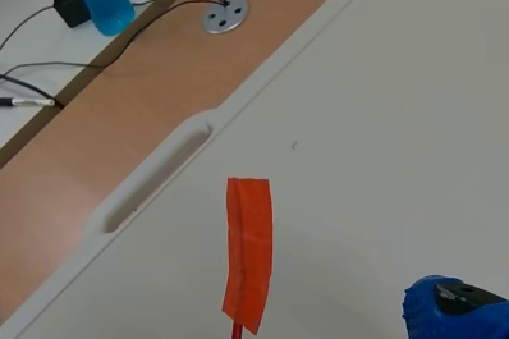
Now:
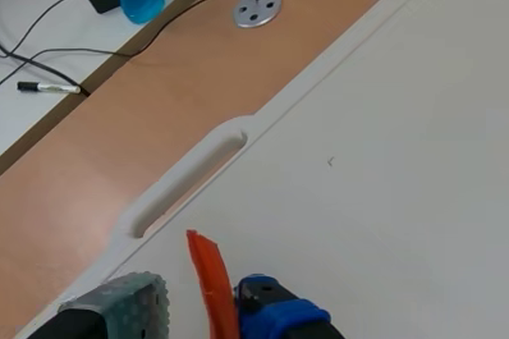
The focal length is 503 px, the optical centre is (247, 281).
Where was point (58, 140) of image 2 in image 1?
[34, 152]
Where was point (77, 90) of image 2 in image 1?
[51, 102]
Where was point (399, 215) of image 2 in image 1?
[360, 193]
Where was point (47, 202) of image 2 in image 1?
[26, 214]
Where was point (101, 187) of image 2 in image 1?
[79, 196]
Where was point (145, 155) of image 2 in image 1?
[120, 162]
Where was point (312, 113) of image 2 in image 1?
[273, 102]
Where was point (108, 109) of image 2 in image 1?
[82, 119]
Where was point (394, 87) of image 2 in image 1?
[351, 73]
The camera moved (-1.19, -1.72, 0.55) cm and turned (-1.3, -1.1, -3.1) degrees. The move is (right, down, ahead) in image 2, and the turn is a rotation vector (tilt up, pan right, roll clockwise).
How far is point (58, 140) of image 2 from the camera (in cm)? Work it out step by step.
Match in image 1: (34, 152)
Lens distortion: small
With the camera's turn undone = (34, 152) rotated by (1.3, 1.1, 3.1) degrees = (52, 130)
Parallax in y = 130 - 140 = -10 px
Pixels from centre = 130 - 281 = -151 px
Depth = (focal length * move down - pixels from centre * move ahead) / parallax = (503 * (-1.72) - (-151) * 0.55) / (-10) = (-865.16 - (-83.05)) / (-10) = -782.11 / (-10) = 78.2 cm
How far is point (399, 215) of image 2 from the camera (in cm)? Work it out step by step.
Match in image 1: (360, 193)
Lens distortion: small
With the camera's turn undone = (360, 193) rotated by (1.3, 1.1, 3.1) degrees = (376, 187)
Parallax in y = 187 - 215 = -28 px
Pixels from centre = 187 - 281 = -94 px
Depth = (focal length * move down - pixels from centre * move ahead) / parallax = (503 * (-1.72) - (-94) * 0.55) / (-28) = (-865.16 - (-51.7)) / (-28) = -813.46 / (-28) = 29.1 cm
